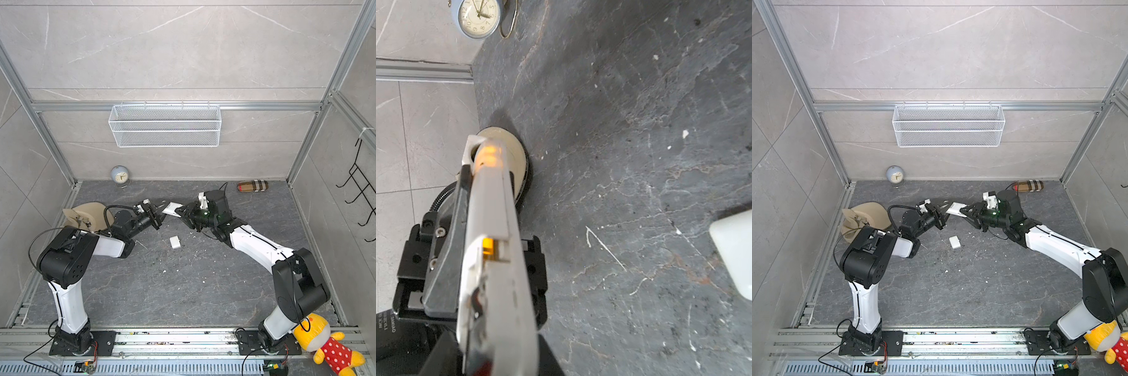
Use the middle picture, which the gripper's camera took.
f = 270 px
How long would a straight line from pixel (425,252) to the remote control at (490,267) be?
12.8 centimetres
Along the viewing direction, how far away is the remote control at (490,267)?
6.7 centimetres
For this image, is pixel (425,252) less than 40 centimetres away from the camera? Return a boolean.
true
